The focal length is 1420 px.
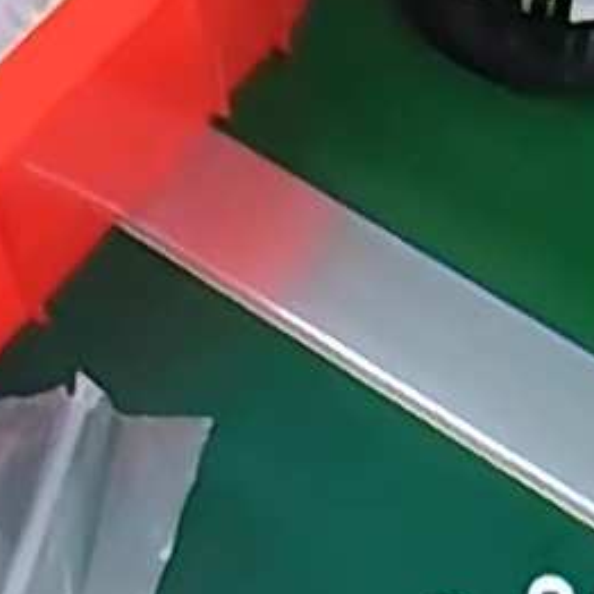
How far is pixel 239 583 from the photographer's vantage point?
33.4 cm

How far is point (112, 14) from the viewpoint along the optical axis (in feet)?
1.040

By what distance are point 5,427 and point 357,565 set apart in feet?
0.298

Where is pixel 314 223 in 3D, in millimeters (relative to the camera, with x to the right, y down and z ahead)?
(5, -21, 411)

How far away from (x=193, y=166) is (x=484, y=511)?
0.130 m

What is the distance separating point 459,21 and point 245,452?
14.9cm

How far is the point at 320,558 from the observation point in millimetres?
338

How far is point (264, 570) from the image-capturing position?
0.336 m

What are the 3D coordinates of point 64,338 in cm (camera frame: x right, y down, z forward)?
(-5.9, 1.1, 37.1)

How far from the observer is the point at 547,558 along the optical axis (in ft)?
1.098

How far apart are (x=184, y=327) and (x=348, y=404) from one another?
48 millimetres

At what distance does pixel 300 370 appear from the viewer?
363 mm

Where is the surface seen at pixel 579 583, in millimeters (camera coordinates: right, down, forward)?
(67, 68, 330)

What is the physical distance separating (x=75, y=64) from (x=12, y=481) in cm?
8.9

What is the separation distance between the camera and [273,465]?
34.9 cm

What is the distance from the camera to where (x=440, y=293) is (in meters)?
0.407

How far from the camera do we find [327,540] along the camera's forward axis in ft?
1.116
